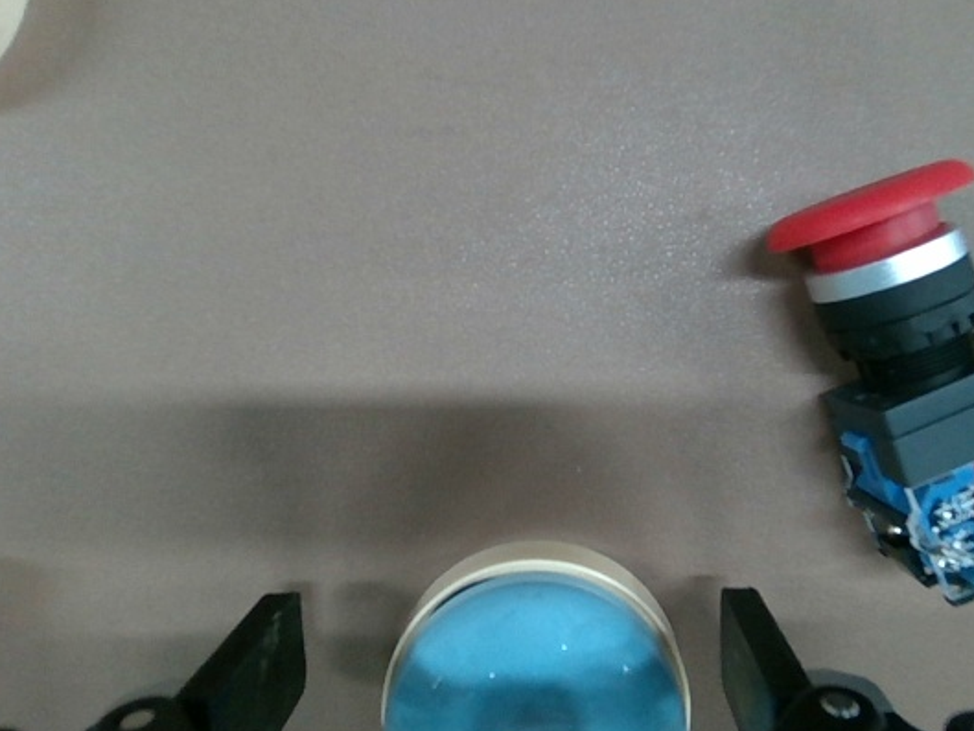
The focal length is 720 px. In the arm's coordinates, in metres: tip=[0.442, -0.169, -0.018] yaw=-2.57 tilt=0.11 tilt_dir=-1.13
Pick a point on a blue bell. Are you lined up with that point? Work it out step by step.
Blue bell: pixel (536, 693)
Spot straight below the gripper: (511, 604)
Error right in the picture ≈ 0.006 m
Error up in the picture ≈ -0.002 m
Picture right, in the arm's axes = (cos(yaw), sin(yaw)) = (cos(-2.57), sin(-2.57)) = (-0.841, -0.541)
Picture up, in the arm's axes = (-sin(yaw), cos(yaw)) = (0.541, -0.841)
Move = error right × picture right + error up × picture up = 0.006 × (-0.841, -0.541) + (-0.002) × (0.541, -0.841) = (-0.006, -0.002) m
Goal = tip + move = (0.442, -0.169) + (-0.006, -0.002) = (0.436, -0.171) m
Distance to move = √((-0.006)² + (-0.002)²) = 0.006 m
Lined up (within 0.02 m)? 0.006 < 0.02, so yes
